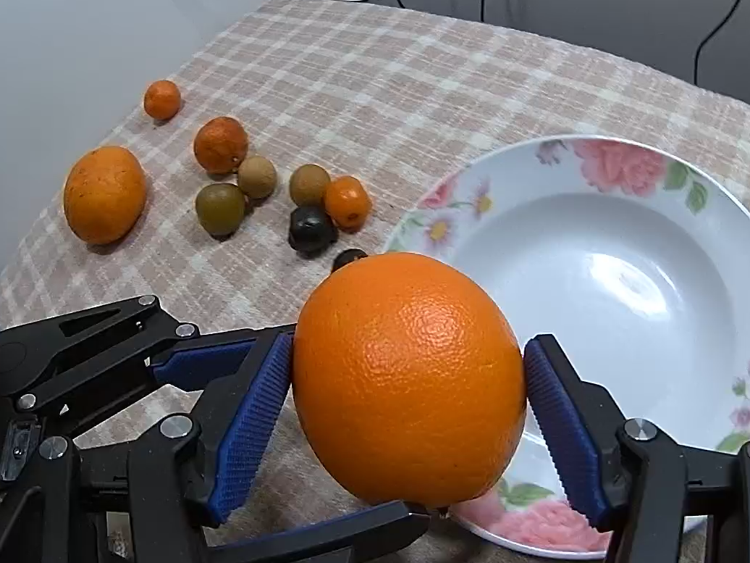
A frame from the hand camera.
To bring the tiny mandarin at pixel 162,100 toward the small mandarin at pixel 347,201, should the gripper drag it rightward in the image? yes
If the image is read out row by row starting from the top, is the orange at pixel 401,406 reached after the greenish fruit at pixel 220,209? yes
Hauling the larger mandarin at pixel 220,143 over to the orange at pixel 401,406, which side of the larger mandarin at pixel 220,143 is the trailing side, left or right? left
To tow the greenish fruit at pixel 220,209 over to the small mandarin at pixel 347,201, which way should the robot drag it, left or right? right
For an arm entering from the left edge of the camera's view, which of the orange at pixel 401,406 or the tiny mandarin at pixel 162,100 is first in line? the tiny mandarin
